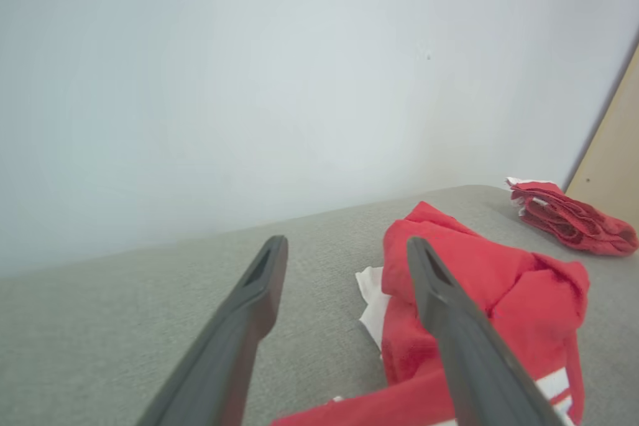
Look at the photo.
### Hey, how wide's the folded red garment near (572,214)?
6 centimetres.

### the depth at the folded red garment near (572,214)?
37 centimetres.

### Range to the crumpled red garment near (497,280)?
16 centimetres.

